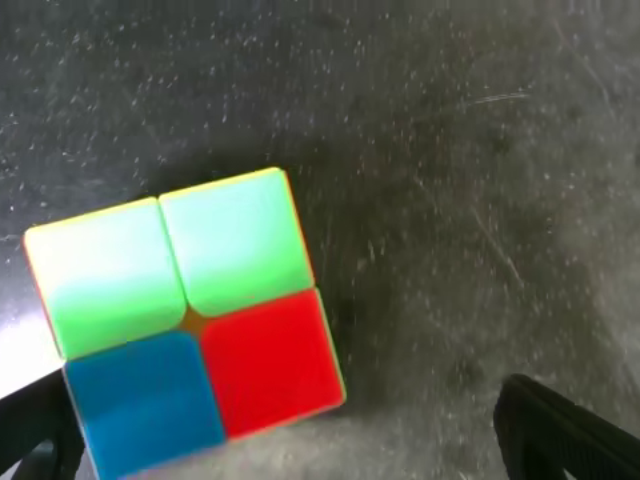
[request] What is the distance between the camera and the colourful cube near <184, 320> (centimeters)?
[reply] 8.6
[request] Of the surface at <596, 134> and the surface at <243, 262>, which is a longer way from the camera?
[reply] surface at <596, 134>
[request] Depth estimate for the surface at <236, 163>, please. Answer in centimeters.
[reply] 13.8
[request] Let me know the depth of the surface at <312, 444>. Answer in centimeters.
[reply] 14.5
[request] The surface at <146, 88> farther than the surface at <114, 426> by (centimeters)?
[reply] 5.0
[request] Find the real distance, not the image one, between the surface at <236, 163> and the colourful cube near <184, 320>. Answer in centimeters.
[reply] 6.6
[request] Tell me the distance between the camera and the surface at <427, 334>. Answer in centimeters.
[reply] 15.5
